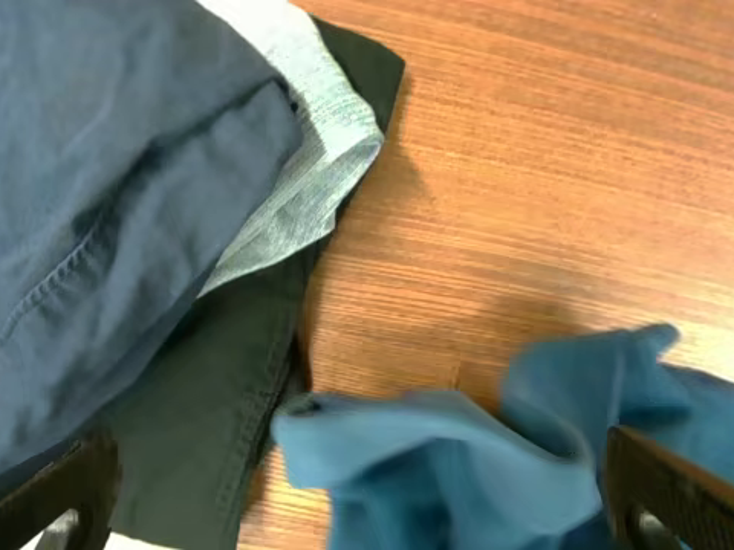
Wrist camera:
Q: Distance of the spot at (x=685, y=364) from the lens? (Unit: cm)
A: 28.2 cm from the camera.
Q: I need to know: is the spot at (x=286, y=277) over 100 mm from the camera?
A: yes
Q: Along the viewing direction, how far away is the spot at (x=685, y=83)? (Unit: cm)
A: About 28.8 cm from the camera.
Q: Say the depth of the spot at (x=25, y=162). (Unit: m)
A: The spot at (x=25, y=162) sits about 0.150 m away.
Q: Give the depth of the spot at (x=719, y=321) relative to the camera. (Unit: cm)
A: Its depth is about 28.5 cm.
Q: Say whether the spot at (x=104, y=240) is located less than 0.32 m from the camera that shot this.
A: yes
